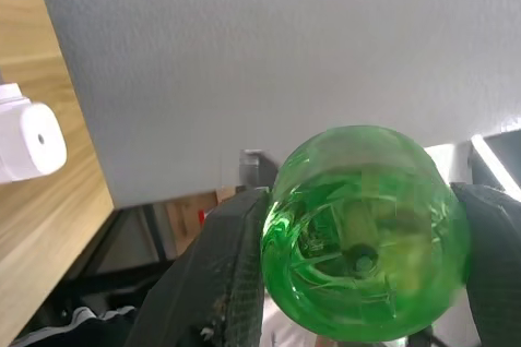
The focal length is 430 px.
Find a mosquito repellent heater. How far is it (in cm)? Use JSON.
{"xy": [15, 136], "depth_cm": 31.8}
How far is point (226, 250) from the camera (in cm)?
7.2
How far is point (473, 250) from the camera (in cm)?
8.3
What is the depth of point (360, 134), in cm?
10.1
